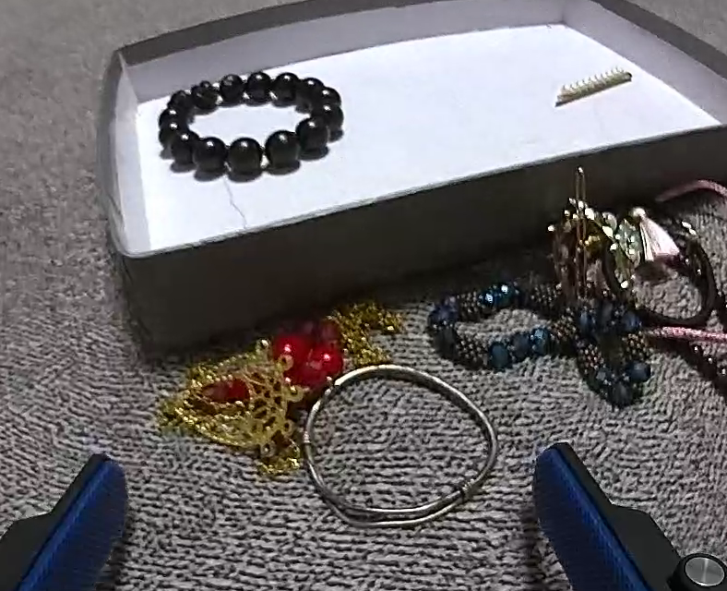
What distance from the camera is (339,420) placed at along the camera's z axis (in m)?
0.141

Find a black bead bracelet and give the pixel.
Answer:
[250,125]

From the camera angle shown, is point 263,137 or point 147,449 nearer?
point 147,449

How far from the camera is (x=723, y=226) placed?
190 millimetres

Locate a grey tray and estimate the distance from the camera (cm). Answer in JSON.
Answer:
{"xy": [332, 250], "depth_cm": 14.9}

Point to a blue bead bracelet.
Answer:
[526,331]

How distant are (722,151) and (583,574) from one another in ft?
0.593

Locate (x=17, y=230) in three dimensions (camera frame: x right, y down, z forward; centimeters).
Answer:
(-13.9, -2.7, 19.9)

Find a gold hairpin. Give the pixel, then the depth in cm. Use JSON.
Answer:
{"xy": [593, 87], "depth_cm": 27.0}

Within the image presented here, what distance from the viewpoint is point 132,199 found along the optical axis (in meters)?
0.194

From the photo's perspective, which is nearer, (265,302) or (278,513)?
(278,513)

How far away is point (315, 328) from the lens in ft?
0.516

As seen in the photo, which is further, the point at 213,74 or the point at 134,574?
the point at 213,74

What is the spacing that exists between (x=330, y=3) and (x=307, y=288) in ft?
0.669

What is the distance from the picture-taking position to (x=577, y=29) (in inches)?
13.02

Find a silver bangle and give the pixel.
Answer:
(397, 375)

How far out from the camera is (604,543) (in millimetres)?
80

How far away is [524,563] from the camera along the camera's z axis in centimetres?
11.5

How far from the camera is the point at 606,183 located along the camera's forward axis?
17.2cm

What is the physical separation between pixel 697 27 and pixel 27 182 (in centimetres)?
50.4

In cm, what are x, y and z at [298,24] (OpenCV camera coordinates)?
(-3.4, -14.8, 28.5)

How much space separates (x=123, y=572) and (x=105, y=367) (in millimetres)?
66
